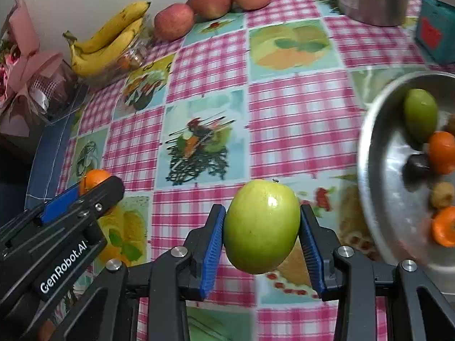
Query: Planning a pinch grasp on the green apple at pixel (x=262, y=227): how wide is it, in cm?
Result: About 3.6 centimetres, judging by the image.
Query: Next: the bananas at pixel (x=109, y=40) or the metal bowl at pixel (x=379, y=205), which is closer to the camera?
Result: Looks like the metal bowl.
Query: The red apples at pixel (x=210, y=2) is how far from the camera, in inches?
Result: The camera is 12.5 inches from the red apples at pixel (x=210, y=2).
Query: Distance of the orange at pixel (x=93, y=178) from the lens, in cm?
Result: Somewhere near 12.6 centimetres.
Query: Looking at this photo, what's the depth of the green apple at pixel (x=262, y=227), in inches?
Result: It's 3.7 inches away.
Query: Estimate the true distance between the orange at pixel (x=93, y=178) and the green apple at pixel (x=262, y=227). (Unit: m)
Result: Best guess: 0.127 metres.
